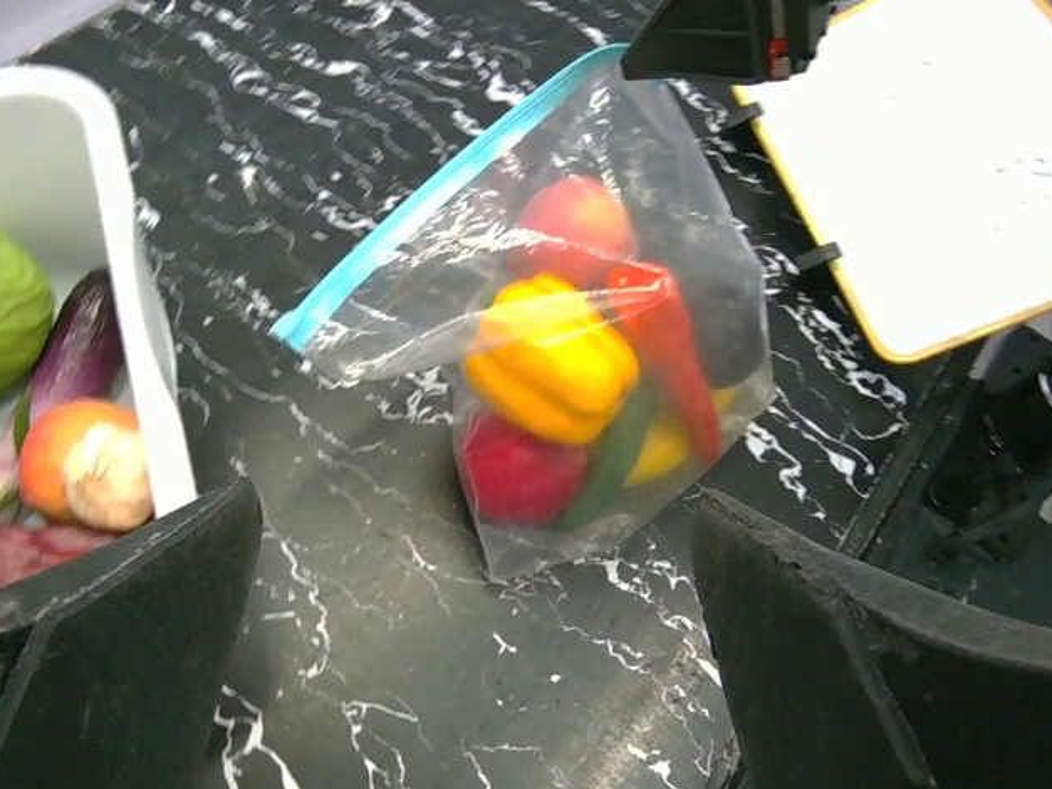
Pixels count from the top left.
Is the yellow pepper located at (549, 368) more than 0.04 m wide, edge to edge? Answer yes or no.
yes
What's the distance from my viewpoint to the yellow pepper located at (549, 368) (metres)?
0.354
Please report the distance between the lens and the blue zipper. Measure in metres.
0.323
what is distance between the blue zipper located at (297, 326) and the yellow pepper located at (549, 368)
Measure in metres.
0.120
